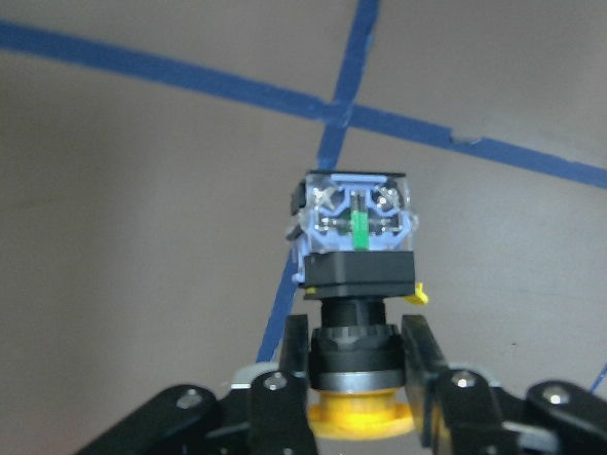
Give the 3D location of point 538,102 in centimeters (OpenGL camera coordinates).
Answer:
(11.2, 6.0, -22.4)

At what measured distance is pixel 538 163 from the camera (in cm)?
23.6

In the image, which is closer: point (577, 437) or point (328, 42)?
point (577, 437)

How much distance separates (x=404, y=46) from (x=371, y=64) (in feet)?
0.053

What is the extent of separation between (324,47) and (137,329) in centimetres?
14.4

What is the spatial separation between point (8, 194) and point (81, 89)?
0.048 m

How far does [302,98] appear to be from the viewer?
19.6cm

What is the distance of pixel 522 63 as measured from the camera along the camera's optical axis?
0.215 meters

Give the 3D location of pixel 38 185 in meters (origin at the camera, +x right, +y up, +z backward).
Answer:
(-0.100, 0.016, -0.185)

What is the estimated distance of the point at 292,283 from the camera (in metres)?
0.226

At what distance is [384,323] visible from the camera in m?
0.141

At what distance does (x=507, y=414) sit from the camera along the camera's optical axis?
4.10 inches

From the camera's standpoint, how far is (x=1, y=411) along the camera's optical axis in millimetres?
213

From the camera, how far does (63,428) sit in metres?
0.223

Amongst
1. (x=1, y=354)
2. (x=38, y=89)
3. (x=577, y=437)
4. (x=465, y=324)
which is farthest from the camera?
(x=465, y=324)

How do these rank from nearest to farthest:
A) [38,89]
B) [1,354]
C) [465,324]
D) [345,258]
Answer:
1. [345,258]
2. [38,89]
3. [1,354]
4. [465,324]

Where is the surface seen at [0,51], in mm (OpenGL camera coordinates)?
(-103, 60, -167)

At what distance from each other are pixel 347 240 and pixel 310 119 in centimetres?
8.1

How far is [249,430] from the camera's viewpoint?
3.46 inches

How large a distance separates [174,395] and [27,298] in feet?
0.404

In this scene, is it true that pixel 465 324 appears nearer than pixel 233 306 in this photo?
No

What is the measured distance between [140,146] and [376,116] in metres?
0.098
